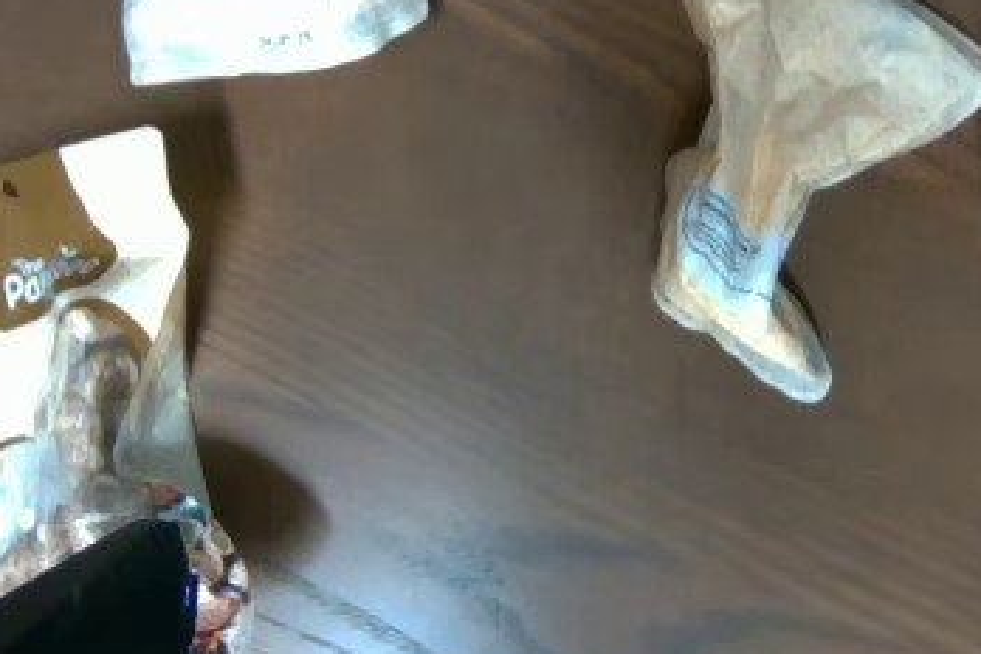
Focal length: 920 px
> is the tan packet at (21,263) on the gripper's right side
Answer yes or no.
No.
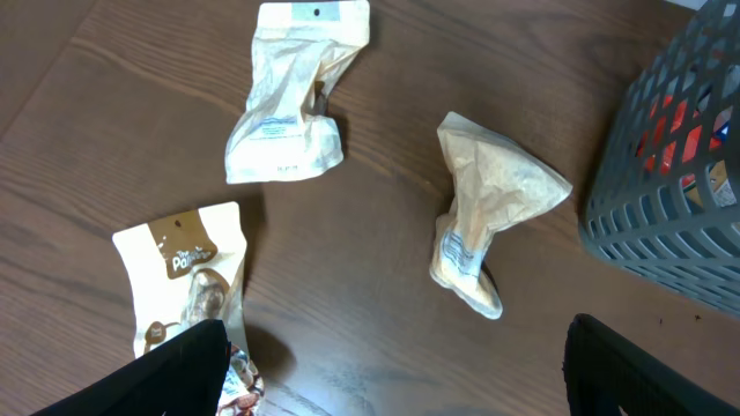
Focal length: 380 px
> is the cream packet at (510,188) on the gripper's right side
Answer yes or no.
Yes.
